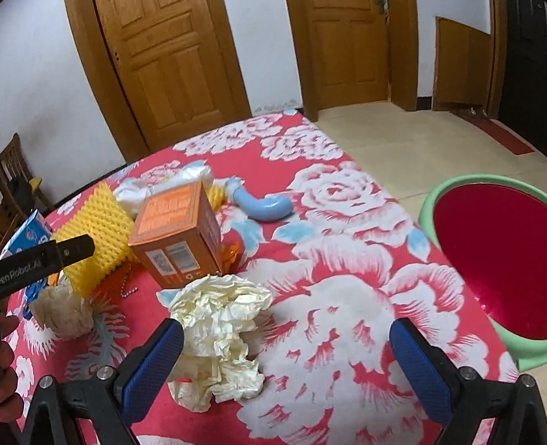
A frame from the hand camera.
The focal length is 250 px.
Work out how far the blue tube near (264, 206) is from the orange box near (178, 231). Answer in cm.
around 9.2cm
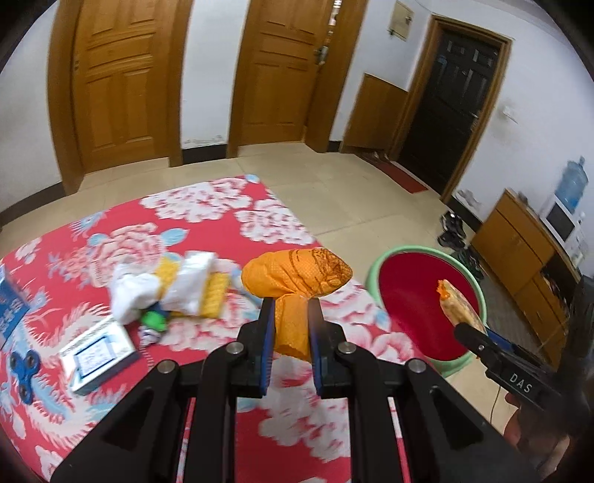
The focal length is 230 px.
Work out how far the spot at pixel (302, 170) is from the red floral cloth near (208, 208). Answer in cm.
around 147.8cm
